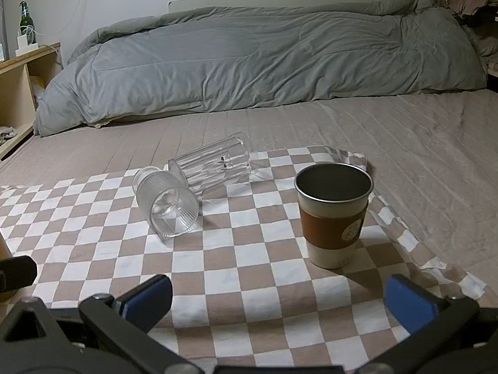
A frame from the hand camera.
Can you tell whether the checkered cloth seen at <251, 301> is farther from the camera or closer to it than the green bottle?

closer

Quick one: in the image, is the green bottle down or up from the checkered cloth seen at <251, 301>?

up

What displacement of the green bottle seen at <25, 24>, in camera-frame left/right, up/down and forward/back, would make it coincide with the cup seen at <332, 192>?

right: 123.0 centimeters; down: 77.5 centimeters; back: 68.4 centimeters

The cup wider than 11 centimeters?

nope

